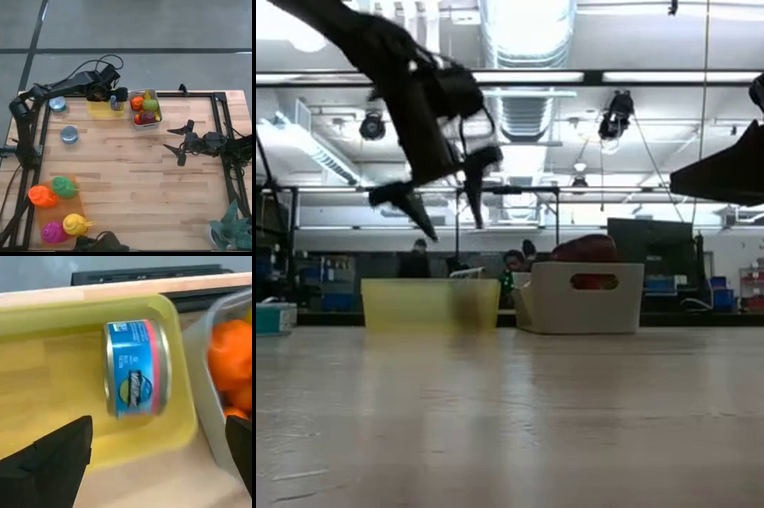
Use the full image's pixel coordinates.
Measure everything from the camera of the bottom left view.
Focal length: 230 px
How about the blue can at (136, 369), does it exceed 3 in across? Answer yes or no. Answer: no
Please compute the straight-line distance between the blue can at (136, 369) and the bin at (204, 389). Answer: 4 in
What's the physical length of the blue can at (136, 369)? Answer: 3 in
